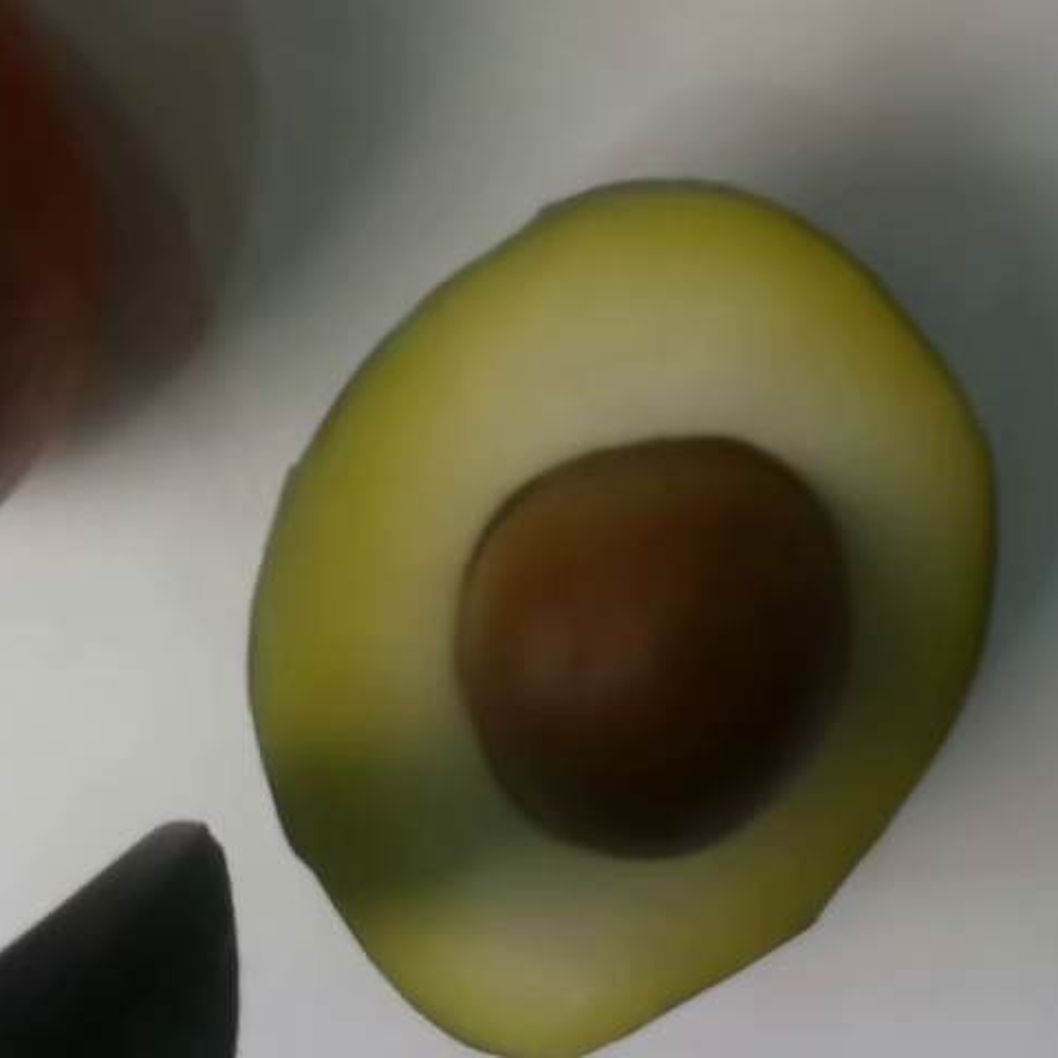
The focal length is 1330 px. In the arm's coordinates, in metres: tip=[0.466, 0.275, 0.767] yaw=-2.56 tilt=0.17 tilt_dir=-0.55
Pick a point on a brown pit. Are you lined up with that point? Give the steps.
Brown pit: pixel (653, 629)
Spot straight below the gripper: (662, 863)
Gap right in the image ≈ 0.000 m
Gap up in the image ≈ 0.026 m
Image right, in the arm's axes = (cos(yaw), sin(yaw)) = (cos(-2.56), sin(-2.56)) = (-0.836, -0.549)
Image up, in the arm's axes = (-sin(yaw), cos(yaw)) = (0.549, -0.836)
Move = gap right * image right + gap up * image up = 0.000 * (-0.836, -0.549) + 0.026 * (0.549, -0.836) = (0.014, -0.022) m
Goal = tip + move = (0.466, 0.275) + (0.014, -0.022) = (0.480, 0.253) m
Length of the move = sqrt(0.014^2 + (-0.022)^2) = 0.026 m
Lined up (within 0.02 m)? 0.026 >= 0.02, so no
